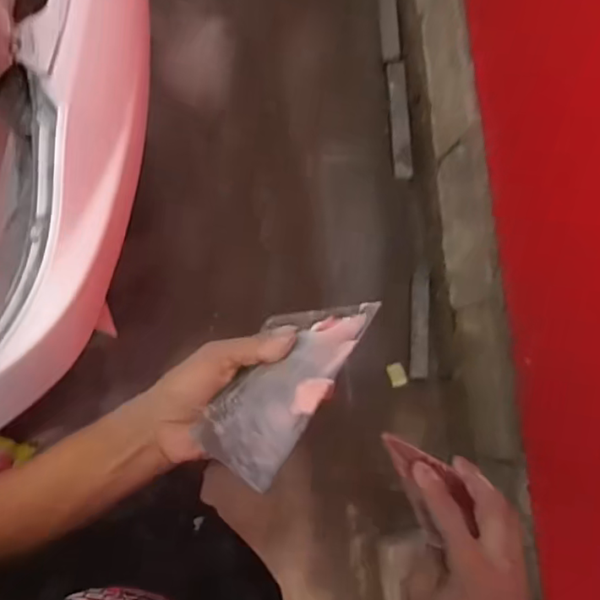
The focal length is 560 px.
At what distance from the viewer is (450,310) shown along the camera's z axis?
5.163ft

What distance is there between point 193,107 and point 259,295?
1.783 ft

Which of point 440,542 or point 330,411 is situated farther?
point 330,411

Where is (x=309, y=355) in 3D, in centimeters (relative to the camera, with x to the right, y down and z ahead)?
(0.7, 3.9, 38.2)

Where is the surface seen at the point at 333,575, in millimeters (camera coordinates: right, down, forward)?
(96, 786, 1499)

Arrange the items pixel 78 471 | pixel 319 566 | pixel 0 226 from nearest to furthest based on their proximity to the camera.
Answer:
pixel 78 471, pixel 0 226, pixel 319 566

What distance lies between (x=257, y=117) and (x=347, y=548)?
1.232 meters

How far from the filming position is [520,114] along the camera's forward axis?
4.212 feet

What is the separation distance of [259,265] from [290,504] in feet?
2.317

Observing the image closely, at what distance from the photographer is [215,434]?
0.364m

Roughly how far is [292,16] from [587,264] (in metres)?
1.192

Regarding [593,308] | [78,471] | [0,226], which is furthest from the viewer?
[593,308]

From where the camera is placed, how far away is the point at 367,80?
6.052ft

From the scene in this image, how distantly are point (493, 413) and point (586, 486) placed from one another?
268 millimetres

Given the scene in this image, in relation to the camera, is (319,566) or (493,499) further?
(319,566)

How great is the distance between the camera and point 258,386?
1.267ft

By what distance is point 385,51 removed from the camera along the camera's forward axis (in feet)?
5.722

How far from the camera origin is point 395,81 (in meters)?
1.745

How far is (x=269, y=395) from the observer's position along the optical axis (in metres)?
0.371

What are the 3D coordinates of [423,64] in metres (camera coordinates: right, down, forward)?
(0.331, -0.620, 1.630)

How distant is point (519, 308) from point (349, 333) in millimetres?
1096

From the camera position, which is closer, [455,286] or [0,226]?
[0,226]

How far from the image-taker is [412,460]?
452 mm
